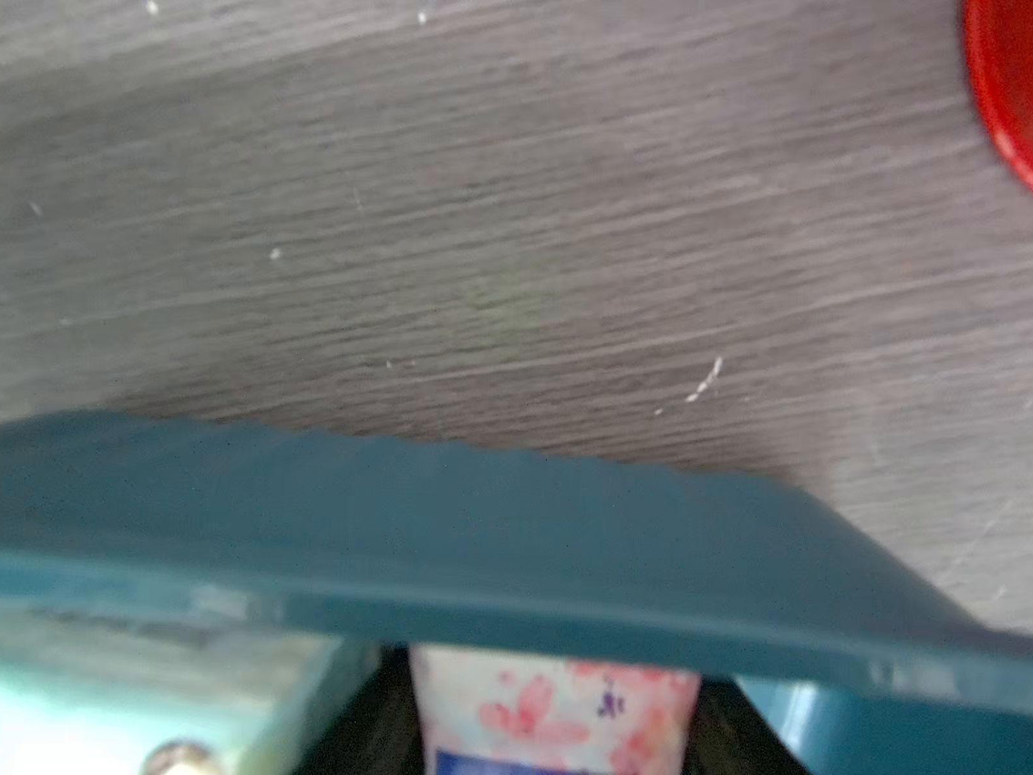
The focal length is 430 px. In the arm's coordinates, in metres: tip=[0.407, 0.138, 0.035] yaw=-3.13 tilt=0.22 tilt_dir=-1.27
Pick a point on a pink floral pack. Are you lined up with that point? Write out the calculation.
Pink floral pack: at (551, 704)
Going straight down, the gripper lands at: (573, 572)
Error right in the picture ≈ -0.001 m
Error up in the picture ≈ 0.017 m, ignoring height (the point only appears below the landing spot because of the viewpoint)
Picture right, in the arm's axes = (cos(yaw), sin(yaw)) = (cos(-3.13), sin(-3.13)) = (-1.000, -0.012)
Picture up, in the arm's axes = (-sin(yaw), cos(yaw)) = (0.012, -1.000)
Move = error right × picture right + error up × picture up = -0.001 × (-1.000, -0.012) + 0.017 × (0.012, -1.000) = (0.001, -0.017) m
Goal = tip + move = (0.407, 0.138) + (0.001, -0.017) = (0.408, 0.121) m
Length of the move = √(0.001² + (-0.017)²) = 0.017 m
Lined up (within 0.02 m)? 0.017 < 0.02, so yes
